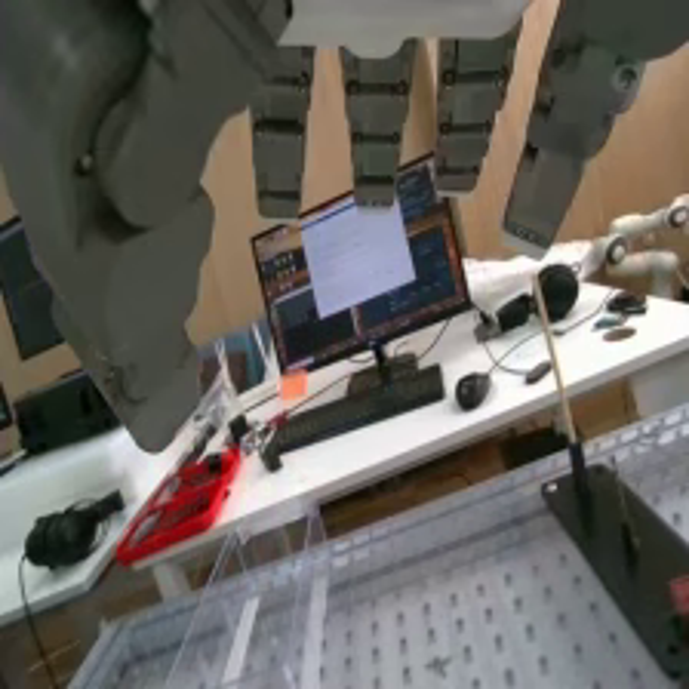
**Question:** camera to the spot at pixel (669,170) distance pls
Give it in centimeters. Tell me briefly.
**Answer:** 258.2 centimetres, roughly.

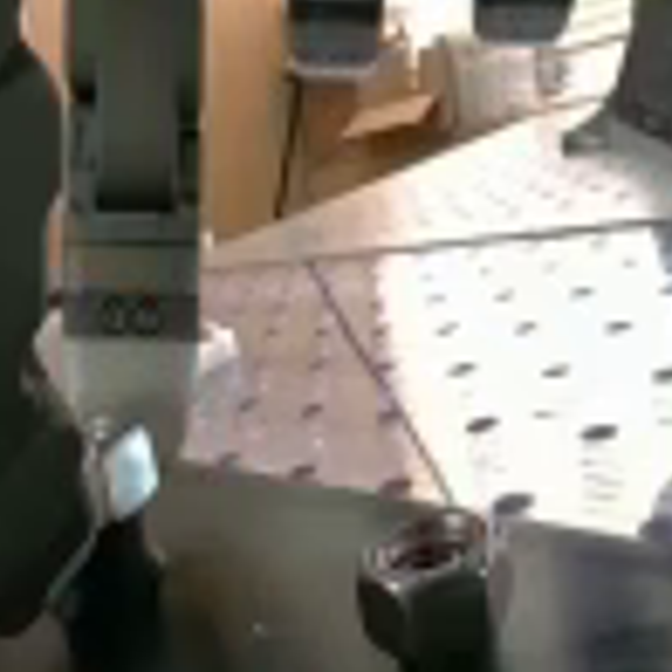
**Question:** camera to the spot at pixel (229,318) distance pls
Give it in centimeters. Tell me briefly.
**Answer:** 34.5 centimetres, roughly.

